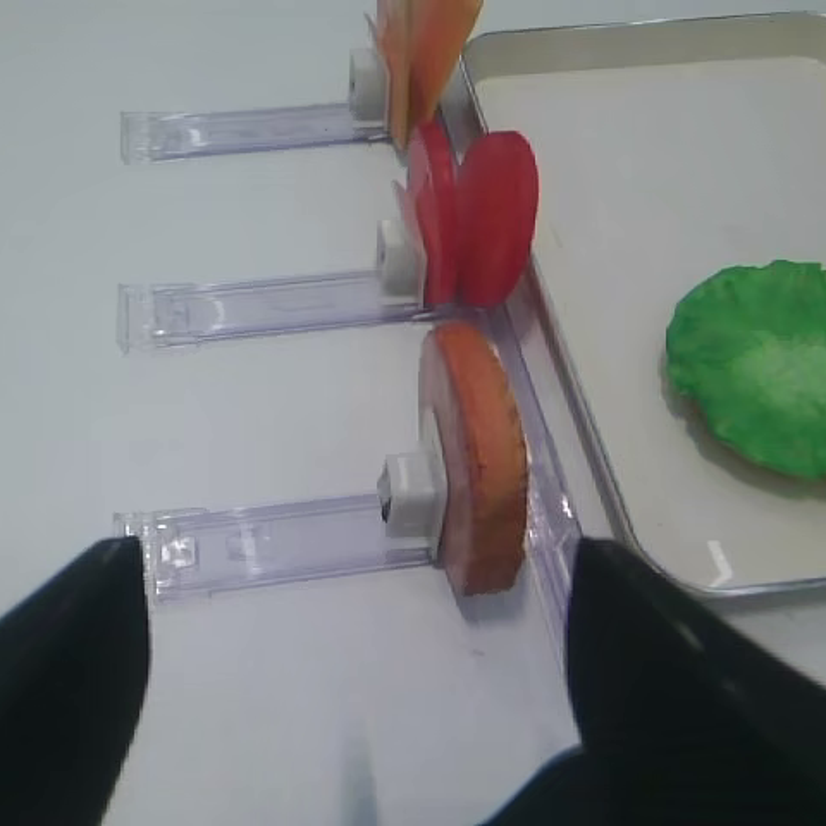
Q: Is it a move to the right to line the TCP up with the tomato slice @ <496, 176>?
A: yes
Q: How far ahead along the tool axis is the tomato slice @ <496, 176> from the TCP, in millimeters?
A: 268 mm
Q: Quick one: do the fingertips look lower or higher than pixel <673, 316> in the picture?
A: lower
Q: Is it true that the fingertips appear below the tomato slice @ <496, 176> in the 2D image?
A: yes
